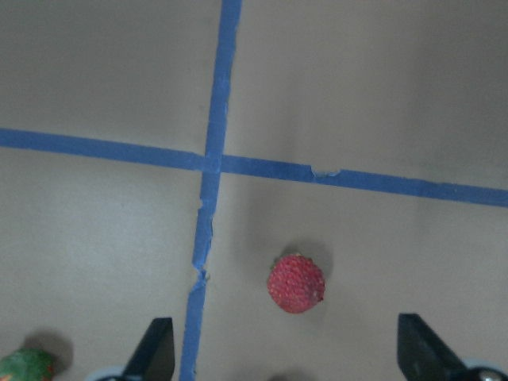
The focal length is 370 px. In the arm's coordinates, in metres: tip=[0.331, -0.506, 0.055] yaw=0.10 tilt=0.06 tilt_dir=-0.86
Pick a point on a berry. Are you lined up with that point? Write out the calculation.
Berry: pixel (295, 283)
Spot straight below the gripper: (277, 295)
Error right in the image ≈ 0.009 m
Error up in the image ≈ 0.007 m
Image right, in the arm's axes = (cos(yaw), sin(yaw)) = (cos(0.10), sin(0.10)) = (0.995, 0.100)
Image up, in the arm's axes = (-sin(yaw), cos(yaw)) = (-0.100, 0.995)
Move = error right · image right + error up · image up = 0.009 · (0.995, 0.100) + 0.007 · (-0.100, 0.995) = (0.008, 0.008) m
Goal = tip + move = (0.331, -0.506) + (0.008, 0.008) = (0.339, -0.498) m
Length of the move = √(0.008² + 0.008²) = 0.011 m
Lined up (within 0.02 m)? 0.011 < 0.02, so yes
